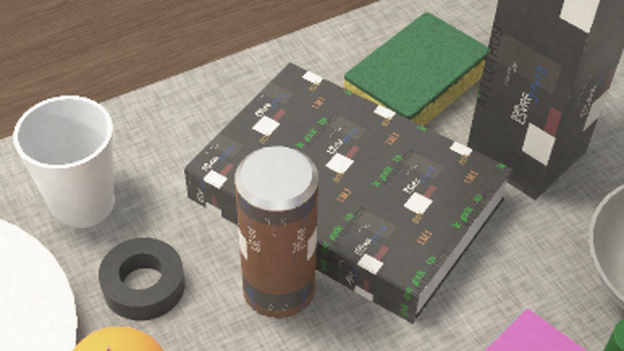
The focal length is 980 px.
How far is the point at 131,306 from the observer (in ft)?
2.248

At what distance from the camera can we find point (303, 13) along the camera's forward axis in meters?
2.169

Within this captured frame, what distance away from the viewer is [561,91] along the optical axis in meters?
0.693

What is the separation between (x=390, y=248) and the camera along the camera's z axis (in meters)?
0.701

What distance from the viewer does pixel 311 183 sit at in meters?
0.612

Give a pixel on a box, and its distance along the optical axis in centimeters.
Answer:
(558, 41), 66.9 centimeters

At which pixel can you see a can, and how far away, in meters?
[277,230], 0.618 meters

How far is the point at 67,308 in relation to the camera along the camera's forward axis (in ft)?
2.236

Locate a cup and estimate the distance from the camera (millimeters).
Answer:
(65, 143), 754 millimeters

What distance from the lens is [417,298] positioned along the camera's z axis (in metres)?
0.676
